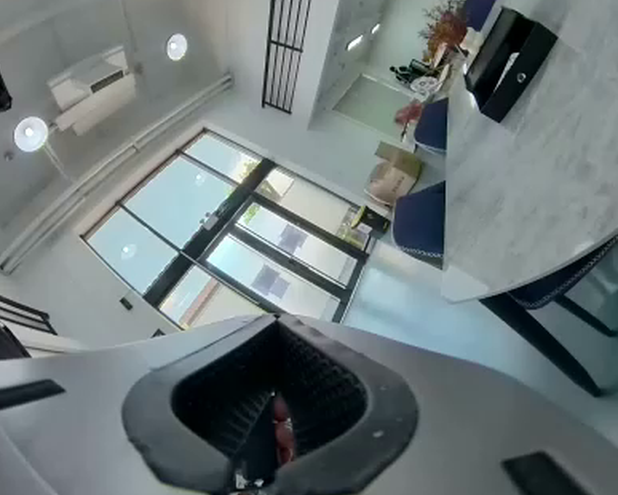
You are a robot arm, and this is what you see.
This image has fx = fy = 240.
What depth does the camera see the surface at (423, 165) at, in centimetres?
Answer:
About 379.3 centimetres from the camera.
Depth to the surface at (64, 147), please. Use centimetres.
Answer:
247.0 centimetres.
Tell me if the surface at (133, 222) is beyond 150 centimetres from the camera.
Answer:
yes
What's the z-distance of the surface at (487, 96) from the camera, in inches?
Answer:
Estimated at 18.9 inches.
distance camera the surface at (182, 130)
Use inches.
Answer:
Maybe 156.7 inches.
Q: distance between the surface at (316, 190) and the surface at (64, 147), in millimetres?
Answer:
Looks like 4539 millimetres.
